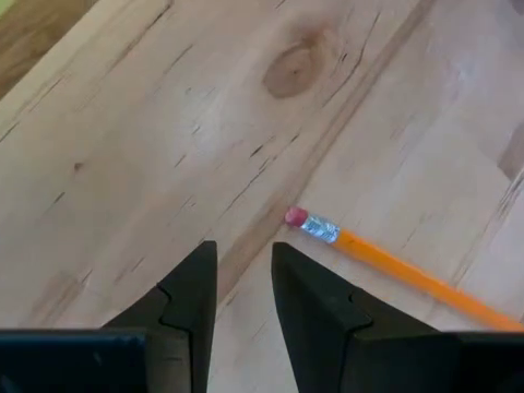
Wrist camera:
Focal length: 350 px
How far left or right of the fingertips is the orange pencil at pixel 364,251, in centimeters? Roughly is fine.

right by 5 centimeters

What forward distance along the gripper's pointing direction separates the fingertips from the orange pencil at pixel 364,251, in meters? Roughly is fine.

0.03 meters

